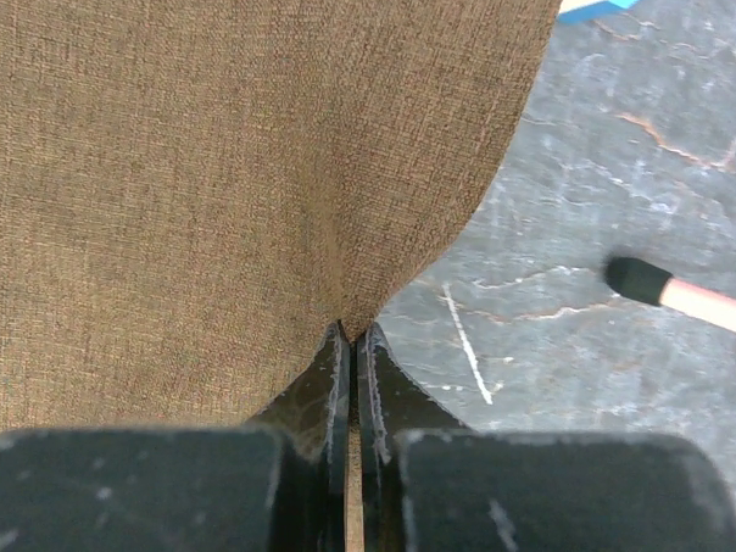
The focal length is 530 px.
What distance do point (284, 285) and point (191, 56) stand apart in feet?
0.229

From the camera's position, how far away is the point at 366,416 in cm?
8.3

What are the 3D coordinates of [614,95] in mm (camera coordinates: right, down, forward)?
(113, -83, 242)

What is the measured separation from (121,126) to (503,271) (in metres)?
0.167

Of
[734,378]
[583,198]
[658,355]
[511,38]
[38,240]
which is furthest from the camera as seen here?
[734,378]

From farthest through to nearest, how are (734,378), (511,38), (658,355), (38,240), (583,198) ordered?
(734,378), (658,355), (583,198), (38,240), (511,38)

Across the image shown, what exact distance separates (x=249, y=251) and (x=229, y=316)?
21mm

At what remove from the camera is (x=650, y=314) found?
28.5cm

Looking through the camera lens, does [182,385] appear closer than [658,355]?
Yes

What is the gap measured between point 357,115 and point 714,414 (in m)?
0.321

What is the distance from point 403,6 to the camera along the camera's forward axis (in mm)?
123

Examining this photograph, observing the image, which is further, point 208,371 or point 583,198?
point 583,198

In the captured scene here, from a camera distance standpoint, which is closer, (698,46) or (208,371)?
(208,371)

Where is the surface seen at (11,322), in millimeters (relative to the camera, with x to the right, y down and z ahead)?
(-109, 14, 159)

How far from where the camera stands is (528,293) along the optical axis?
9.86 inches

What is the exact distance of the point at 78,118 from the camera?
0.152 m

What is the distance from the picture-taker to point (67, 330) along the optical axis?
0.160 metres

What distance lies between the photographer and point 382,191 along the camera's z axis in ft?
0.437

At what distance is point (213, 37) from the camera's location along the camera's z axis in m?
0.145

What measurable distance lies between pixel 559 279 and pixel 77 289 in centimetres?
20.6

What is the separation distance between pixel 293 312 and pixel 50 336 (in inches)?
3.02

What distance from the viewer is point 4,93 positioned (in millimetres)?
149

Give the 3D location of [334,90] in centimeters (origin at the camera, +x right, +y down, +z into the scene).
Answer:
(-0.8, -4.6, 13.0)
